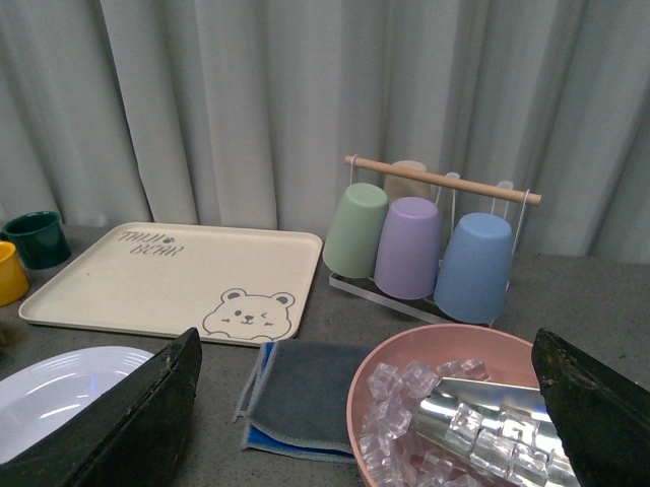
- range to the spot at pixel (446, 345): 38.3 centimeters
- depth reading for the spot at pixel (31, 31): 58.0 centimeters
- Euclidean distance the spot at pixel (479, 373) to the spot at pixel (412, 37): 45.1 centimeters
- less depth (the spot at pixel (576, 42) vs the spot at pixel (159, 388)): The spot at pixel (159, 388)
